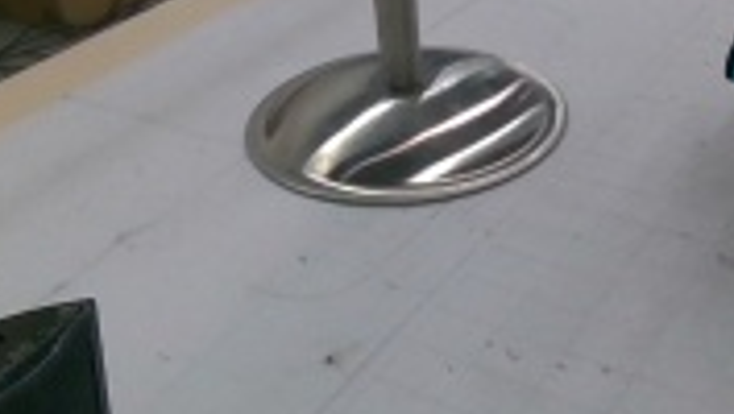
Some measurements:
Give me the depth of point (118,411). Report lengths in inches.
11.3 inches
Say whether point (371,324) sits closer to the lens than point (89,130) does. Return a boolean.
true
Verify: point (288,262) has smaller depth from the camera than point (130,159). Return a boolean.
true
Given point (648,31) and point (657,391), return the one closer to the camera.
point (657,391)
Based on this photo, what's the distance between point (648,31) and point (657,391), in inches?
10.9 inches
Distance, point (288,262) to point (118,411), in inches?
3.4 inches
